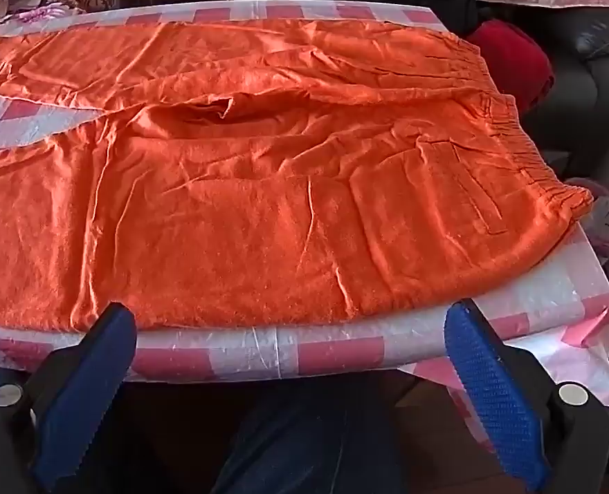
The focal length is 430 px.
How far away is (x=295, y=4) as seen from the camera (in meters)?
0.608

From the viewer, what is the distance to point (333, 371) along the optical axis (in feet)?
0.930

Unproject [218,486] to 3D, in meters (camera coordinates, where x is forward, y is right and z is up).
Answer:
(0.313, -0.069, -0.202)

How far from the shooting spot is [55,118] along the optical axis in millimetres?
401

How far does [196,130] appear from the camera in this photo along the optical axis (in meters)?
0.386

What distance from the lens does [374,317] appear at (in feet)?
0.932

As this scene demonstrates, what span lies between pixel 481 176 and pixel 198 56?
0.365 metres

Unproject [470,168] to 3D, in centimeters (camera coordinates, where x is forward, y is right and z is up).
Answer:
(36.7, 15.3, 6.9)

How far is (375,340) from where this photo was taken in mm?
275

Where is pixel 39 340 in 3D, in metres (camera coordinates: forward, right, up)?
(0.263, -0.190, -0.074)

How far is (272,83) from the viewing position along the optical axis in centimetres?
41.9

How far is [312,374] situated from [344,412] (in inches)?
3.55

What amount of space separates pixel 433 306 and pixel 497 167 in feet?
0.541

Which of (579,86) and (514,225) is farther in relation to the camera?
(579,86)

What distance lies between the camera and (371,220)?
1.078 ft

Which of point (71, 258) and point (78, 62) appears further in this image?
point (78, 62)

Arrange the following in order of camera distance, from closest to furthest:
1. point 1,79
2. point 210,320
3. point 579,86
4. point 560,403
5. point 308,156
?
point 560,403, point 210,320, point 308,156, point 1,79, point 579,86

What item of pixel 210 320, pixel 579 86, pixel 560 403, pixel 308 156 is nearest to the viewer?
pixel 560 403

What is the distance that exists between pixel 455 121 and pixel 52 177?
0.405 m

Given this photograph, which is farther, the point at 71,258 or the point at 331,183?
the point at 331,183

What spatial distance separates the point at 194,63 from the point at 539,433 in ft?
1.696

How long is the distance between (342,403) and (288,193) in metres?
0.186

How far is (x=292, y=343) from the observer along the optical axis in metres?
0.277
